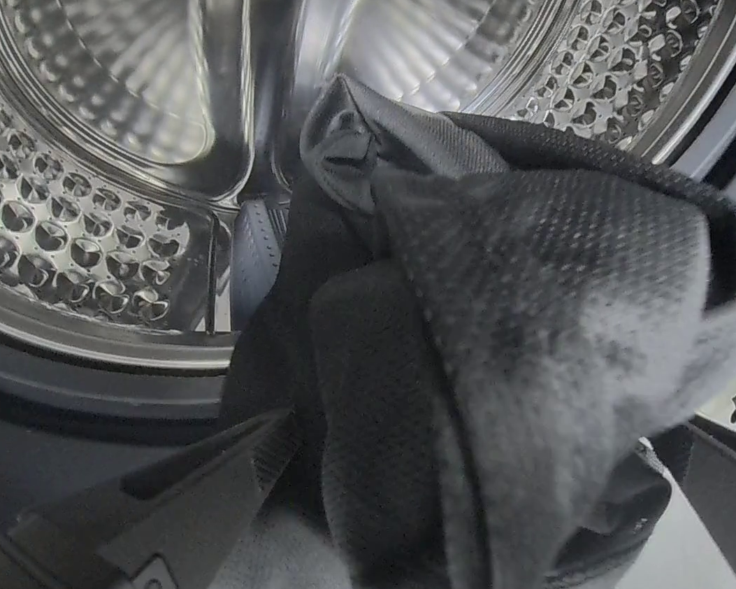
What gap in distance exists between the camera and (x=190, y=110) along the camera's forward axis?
26.1cm

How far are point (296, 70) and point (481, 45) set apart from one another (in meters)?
0.171

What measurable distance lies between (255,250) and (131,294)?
0.312 feet

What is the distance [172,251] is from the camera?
0.289 meters

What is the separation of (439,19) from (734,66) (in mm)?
240

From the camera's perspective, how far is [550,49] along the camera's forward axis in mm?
253

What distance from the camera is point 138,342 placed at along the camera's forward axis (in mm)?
130

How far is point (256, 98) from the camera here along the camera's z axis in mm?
258

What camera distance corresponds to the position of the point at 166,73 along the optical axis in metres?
0.232

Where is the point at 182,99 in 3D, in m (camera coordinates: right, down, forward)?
(-0.151, -0.141, 0.252)

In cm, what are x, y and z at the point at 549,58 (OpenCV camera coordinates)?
(15.7, -21.4, 25.5)

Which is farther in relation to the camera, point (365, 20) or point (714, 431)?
point (365, 20)

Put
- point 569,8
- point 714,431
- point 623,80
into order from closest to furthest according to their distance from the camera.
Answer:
point 714,431, point 623,80, point 569,8

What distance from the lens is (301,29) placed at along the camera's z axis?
216mm

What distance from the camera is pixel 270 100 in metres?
0.260

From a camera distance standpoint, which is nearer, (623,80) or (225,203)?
(623,80)

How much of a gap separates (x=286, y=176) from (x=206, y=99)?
0.098 m

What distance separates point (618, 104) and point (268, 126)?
281mm

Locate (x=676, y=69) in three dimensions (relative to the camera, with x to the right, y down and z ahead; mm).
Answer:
(204, -150, 155)

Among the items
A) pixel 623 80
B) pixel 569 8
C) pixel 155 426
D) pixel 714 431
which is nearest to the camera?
pixel 714 431

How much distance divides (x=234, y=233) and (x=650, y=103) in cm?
35.4

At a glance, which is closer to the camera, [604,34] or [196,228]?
[604,34]

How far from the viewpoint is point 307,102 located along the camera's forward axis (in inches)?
10.65
